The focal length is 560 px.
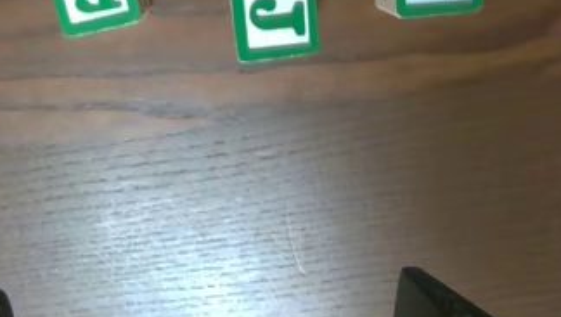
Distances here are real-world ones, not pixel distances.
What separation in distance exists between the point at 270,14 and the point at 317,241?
11.7cm

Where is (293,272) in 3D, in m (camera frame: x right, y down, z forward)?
(0.005, 0.054, 0.278)

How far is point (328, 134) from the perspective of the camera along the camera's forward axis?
0.831 ft

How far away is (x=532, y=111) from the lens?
25.8 cm

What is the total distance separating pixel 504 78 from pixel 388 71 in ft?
0.159

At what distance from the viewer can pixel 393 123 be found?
25.5 centimetres

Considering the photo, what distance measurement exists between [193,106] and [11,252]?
0.384 ft

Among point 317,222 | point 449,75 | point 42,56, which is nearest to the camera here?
point 42,56

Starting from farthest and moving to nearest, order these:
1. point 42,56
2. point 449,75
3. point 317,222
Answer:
point 317,222 > point 449,75 > point 42,56

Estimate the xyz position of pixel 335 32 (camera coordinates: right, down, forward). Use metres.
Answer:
(0.022, -0.053, 0.237)

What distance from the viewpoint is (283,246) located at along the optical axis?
0.894ft

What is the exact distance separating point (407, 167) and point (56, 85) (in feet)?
0.524

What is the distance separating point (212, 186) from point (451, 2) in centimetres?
12.4

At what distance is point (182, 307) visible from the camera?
0.921ft

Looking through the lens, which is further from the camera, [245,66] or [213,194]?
[213,194]

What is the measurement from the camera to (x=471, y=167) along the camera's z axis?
0.872 ft

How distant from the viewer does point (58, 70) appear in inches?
9.08

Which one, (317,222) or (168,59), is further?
(317,222)

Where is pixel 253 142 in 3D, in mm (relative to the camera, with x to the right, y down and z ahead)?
(-13, -7, 252)

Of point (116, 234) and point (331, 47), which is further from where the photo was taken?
point (116, 234)

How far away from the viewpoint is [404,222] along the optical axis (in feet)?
0.897

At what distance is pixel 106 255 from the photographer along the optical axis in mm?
266

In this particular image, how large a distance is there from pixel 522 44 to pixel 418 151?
6.0cm
